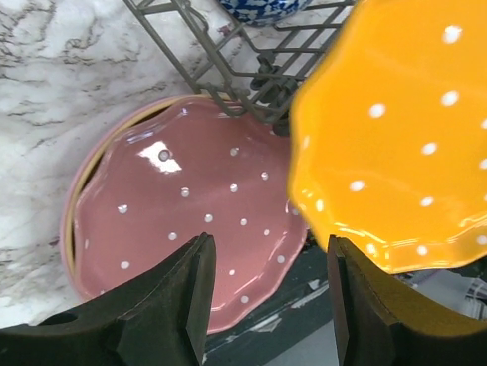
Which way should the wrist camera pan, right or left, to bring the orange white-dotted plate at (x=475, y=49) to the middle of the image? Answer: Right.
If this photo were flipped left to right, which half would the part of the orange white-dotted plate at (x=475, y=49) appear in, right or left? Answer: Left.
